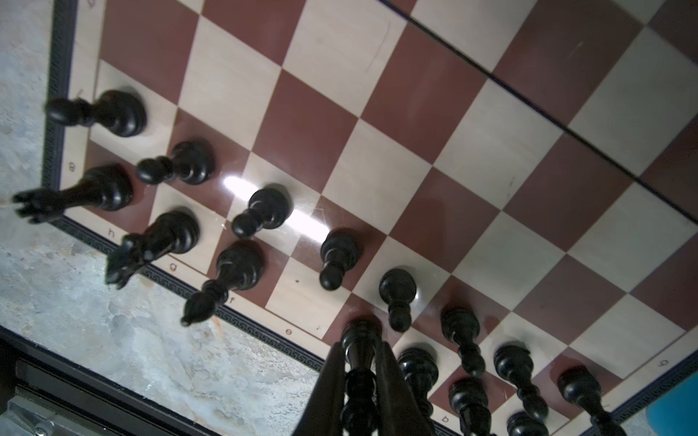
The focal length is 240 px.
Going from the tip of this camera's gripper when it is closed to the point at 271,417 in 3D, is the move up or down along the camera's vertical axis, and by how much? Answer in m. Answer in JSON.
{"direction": "down", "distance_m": 0.078}

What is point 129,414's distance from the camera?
0.585ft

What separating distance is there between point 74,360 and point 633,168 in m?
0.321

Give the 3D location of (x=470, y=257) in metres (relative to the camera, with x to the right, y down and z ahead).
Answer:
(0.045, 0.016, 0.100)

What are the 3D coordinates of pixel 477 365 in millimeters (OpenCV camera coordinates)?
(42, 51, 89)

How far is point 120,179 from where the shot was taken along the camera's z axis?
0.331ft

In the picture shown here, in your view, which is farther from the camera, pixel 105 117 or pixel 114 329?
pixel 114 329

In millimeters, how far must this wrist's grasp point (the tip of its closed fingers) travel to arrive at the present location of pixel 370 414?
18

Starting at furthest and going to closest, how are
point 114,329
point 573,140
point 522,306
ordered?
1. point 114,329
2. point 522,306
3. point 573,140

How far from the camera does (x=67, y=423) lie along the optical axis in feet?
0.606

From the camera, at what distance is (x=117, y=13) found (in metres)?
0.085

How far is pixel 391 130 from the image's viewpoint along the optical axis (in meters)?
0.088

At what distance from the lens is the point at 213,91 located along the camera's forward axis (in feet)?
0.295

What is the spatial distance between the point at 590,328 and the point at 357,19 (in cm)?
14.6

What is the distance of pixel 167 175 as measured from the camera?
8.2 cm

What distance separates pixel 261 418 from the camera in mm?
168

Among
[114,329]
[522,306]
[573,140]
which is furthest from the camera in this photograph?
[114,329]

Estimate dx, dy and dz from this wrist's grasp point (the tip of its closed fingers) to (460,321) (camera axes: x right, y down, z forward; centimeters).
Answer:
(4.4, -0.8, 0.9)

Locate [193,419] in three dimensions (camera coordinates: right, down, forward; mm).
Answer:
(-119, 137, 176)

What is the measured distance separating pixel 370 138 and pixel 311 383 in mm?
144

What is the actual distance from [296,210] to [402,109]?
0.055 m

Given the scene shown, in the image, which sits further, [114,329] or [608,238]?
[114,329]

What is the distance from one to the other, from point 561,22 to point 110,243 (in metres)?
0.195

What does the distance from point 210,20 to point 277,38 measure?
0.077 ft

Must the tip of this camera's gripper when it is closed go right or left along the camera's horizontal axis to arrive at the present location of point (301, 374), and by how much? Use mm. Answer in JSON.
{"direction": "left", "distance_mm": 34}

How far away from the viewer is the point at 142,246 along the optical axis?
3.46 inches
